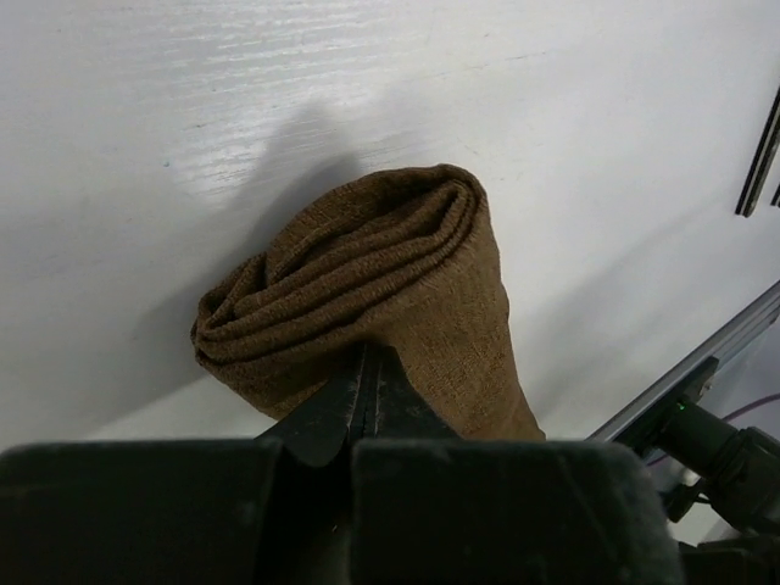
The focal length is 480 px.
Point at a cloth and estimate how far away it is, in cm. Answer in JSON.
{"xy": [388, 261], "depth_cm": 12.3}
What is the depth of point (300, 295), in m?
0.120
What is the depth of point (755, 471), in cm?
43.3
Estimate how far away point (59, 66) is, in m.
0.088
